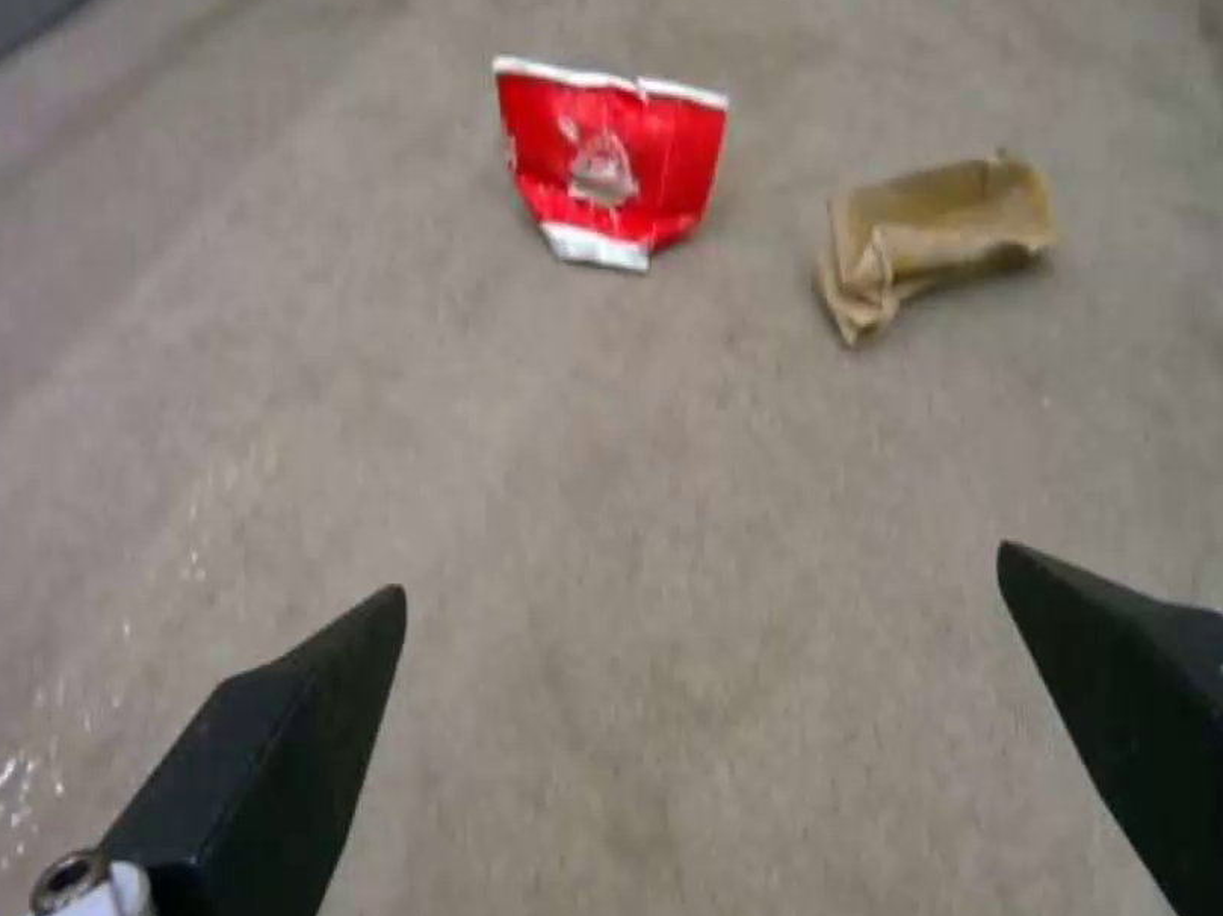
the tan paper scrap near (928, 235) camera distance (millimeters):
492
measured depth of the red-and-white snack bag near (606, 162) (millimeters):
528
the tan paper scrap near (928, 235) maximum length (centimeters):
17.1
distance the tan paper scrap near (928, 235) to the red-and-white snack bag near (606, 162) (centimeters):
22.3
